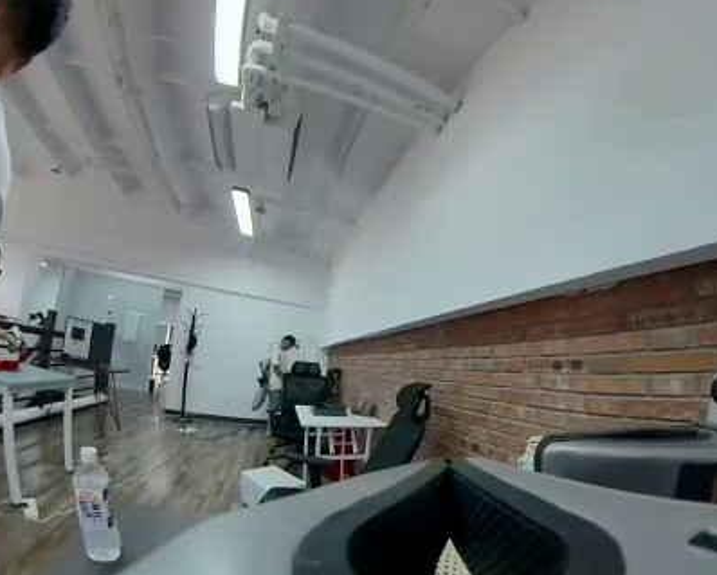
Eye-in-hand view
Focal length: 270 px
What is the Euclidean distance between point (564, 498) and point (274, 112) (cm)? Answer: Approx. 252.5 cm
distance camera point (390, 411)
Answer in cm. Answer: Approx. 184.2 cm
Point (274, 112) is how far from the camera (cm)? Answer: Approx. 201.8 cm
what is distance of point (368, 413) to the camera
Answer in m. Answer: Approx. 2.127 m
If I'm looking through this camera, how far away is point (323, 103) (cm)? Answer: Approx. 232.2 cm
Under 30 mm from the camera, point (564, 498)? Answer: No
